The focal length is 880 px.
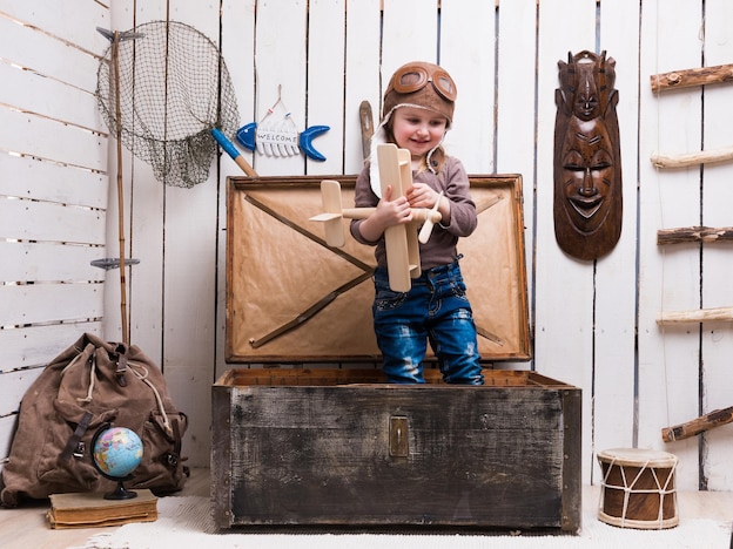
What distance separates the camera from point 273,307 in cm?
285

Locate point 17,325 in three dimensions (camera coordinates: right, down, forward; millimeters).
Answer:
(-1028, 150, 2576)

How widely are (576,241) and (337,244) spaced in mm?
941

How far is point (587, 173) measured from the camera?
9.29 feet

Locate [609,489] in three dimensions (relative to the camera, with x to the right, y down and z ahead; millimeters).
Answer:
(658, 585, 2375)

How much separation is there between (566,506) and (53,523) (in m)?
1.31

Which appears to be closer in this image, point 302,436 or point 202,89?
point 302,436

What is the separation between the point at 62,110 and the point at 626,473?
2.02 meters

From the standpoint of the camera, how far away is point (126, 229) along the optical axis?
10.0 feet

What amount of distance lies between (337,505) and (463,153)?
4.21 ft

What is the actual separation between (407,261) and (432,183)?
1.04 ft

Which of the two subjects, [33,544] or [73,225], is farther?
[73,225]

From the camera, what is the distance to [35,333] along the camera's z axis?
8.75 feet

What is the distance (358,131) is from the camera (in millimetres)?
2957

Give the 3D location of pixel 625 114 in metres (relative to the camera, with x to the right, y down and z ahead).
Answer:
(0.85, -0.52, 2.86)

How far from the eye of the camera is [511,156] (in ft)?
9.56

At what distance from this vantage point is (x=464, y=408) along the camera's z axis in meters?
2.20

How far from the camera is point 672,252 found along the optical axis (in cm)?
284

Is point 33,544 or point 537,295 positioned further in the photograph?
point 537,295

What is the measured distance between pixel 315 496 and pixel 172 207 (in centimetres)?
127

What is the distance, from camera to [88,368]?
2.63m
